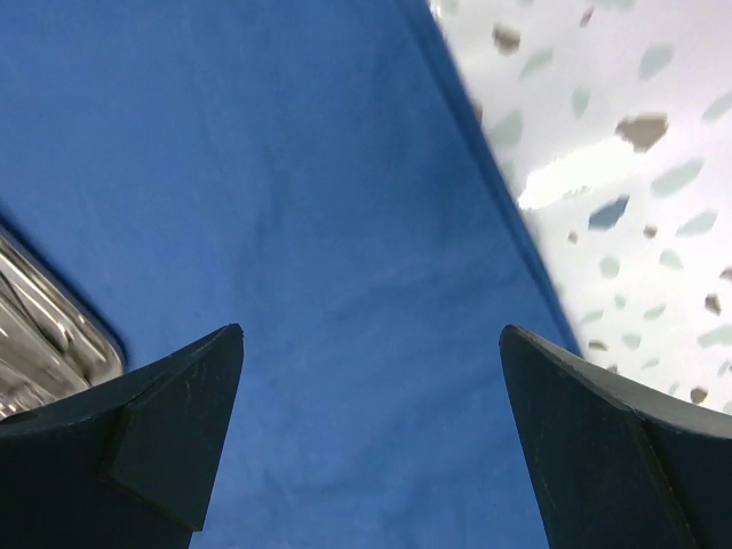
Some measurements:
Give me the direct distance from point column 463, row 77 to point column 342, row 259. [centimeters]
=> 10.7
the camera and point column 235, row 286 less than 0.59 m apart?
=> yes
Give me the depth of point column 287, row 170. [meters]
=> 0.225
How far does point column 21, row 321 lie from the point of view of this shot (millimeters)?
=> 305
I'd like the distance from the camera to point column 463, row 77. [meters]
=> 0.193
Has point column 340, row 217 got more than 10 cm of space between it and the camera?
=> yes
